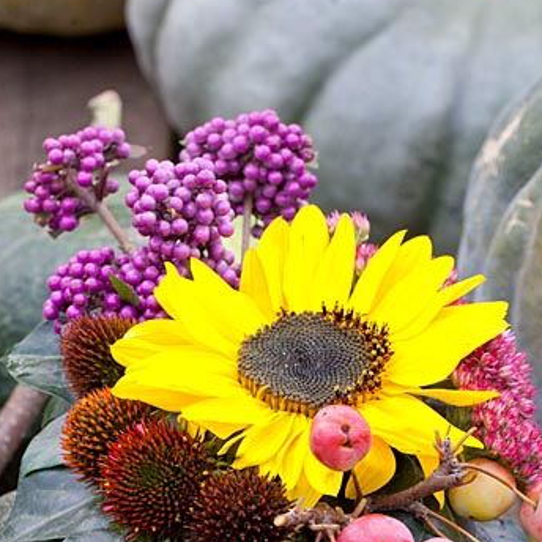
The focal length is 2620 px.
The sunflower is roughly 0.114 m across.
